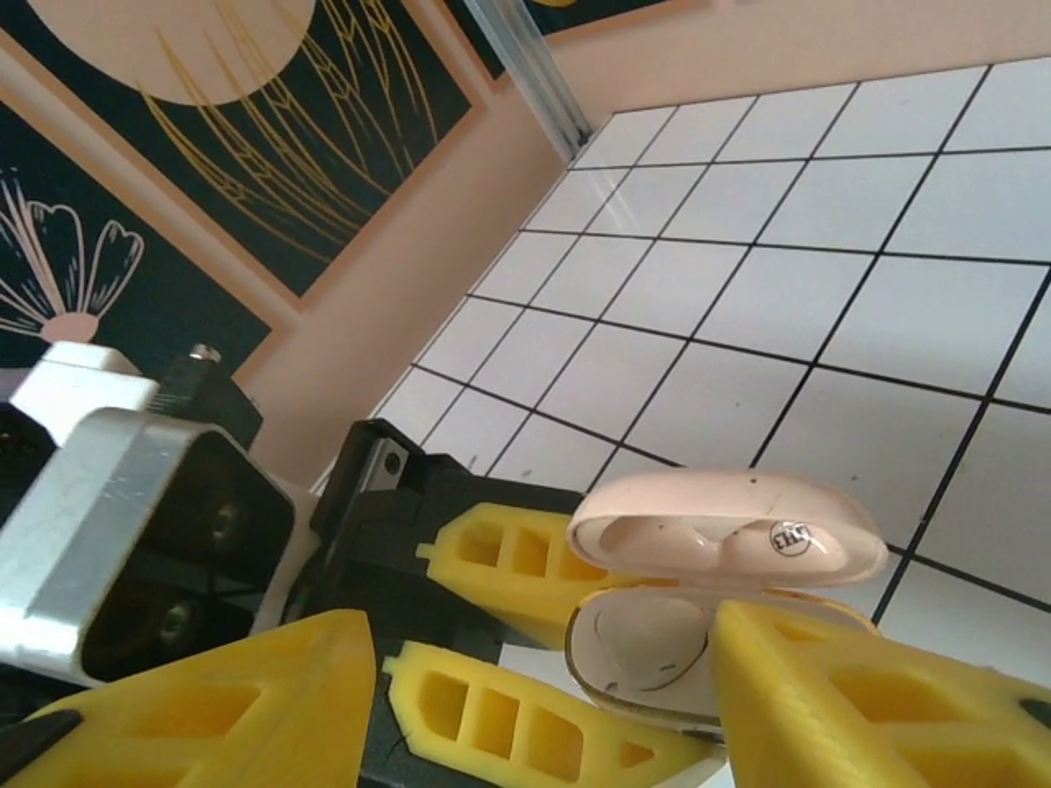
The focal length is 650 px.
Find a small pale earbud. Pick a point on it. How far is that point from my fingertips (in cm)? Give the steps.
Where the fingertips would meet: at (539, 640), depth ≈ 9.3 cm
Small pale earbud: at (654, 636), depth ≈ 11.1 cm
Forward = object depth - fingertip depth = 11.1 - 9.3 = 1.8 cm
Right of the fingertips ≈ 2.0 cm
Down from the fingertips ≈ 0.6 cm
Distance = sqrt(forward^2 + right^2 + down^2) = sqrt(1.8^2 + 2.0^2 + 0.6^2) = 2.8 cm
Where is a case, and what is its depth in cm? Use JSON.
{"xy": [716, 534], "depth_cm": 11.4}
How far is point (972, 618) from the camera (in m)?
0.295
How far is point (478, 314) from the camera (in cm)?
68.8
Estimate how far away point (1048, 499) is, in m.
0.306
